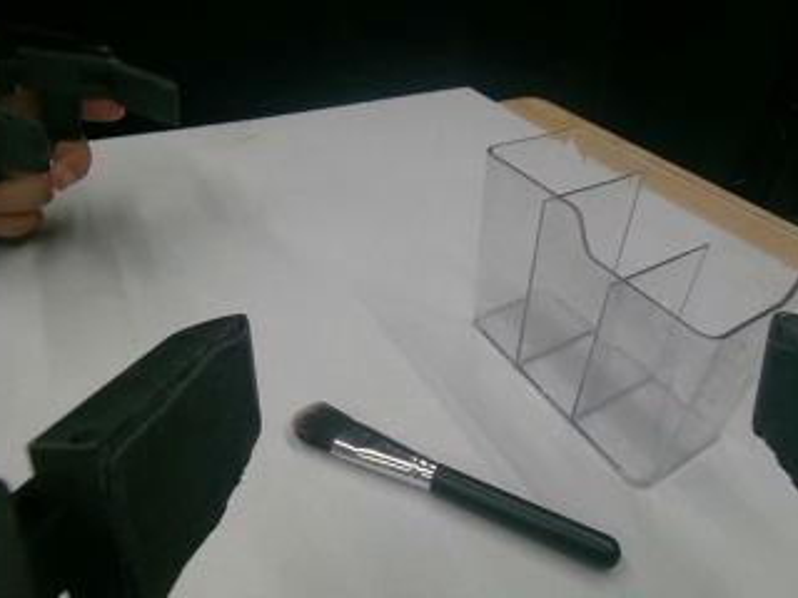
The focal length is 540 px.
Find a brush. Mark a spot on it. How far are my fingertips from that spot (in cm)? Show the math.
Where the fingertips would meet: at (498, 330), depth: about 11.2 cm
Brush: at (330, 429), depth: about 23.1 cm
Forward = object depth - fingertip depth = 23.1 - 11.2 = 11.9 cm
Right of the fingertips: about -6.2 cm
Down from the fingertips: about 4.9 cm
Straight-line distance = sqrt(forward^2 + right^2 + down^2) = sqrt(11.9^2 + (-6.2)^2 + 4.9^2) = 14.3 cm
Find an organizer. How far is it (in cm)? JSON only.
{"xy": [622, 315], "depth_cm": 20.1}
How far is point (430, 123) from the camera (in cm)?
54.0
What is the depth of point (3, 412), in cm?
24.1
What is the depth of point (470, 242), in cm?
37.3
